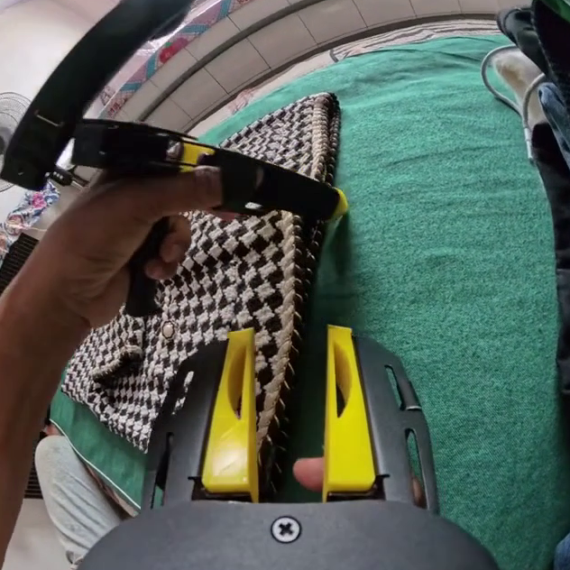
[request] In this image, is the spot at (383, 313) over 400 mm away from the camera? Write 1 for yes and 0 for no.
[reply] 0
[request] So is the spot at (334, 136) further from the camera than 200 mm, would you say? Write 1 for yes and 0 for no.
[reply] 1
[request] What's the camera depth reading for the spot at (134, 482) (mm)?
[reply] 275 mm.
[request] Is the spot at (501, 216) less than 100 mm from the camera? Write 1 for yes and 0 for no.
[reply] 0
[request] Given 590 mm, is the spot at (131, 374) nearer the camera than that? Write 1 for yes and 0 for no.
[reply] 1
